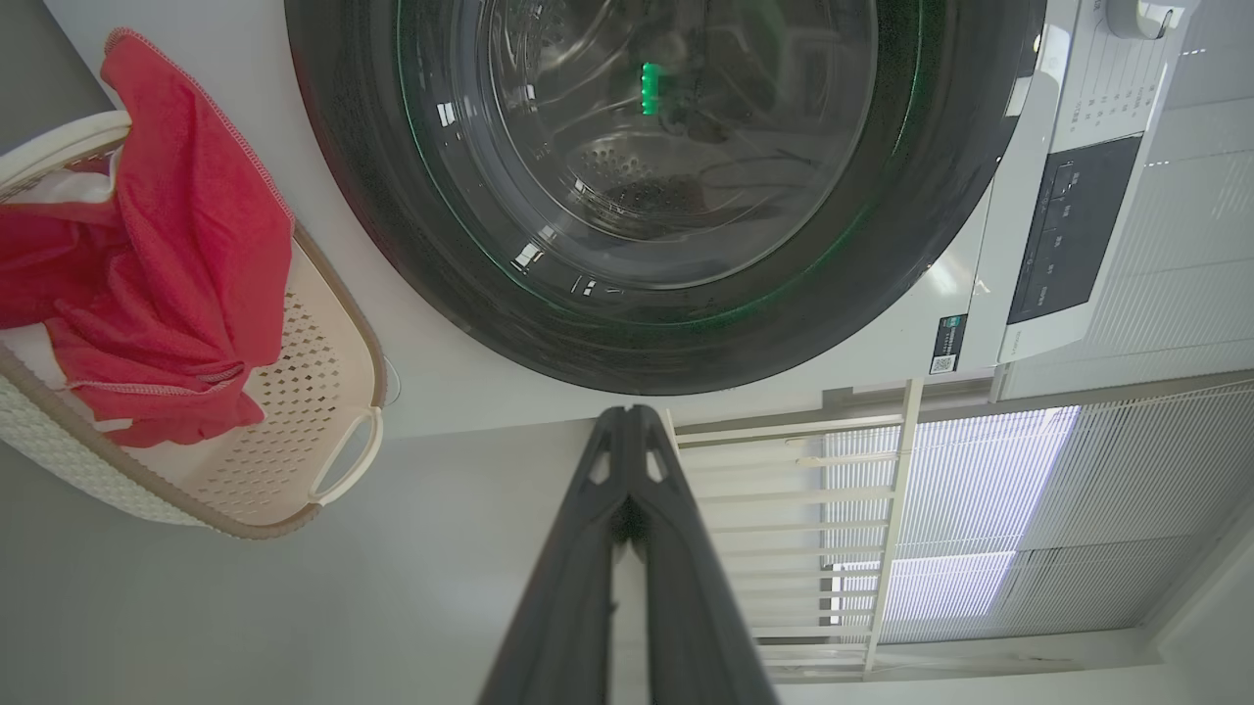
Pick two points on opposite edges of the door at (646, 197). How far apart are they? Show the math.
Actual size ≈ 46.4 cm
Endpoints: (346, 197), (980, 197)
Apparent size = 980 - 346 = 634 px
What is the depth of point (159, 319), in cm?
31.2
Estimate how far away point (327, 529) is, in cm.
57.3
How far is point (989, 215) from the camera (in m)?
0.382
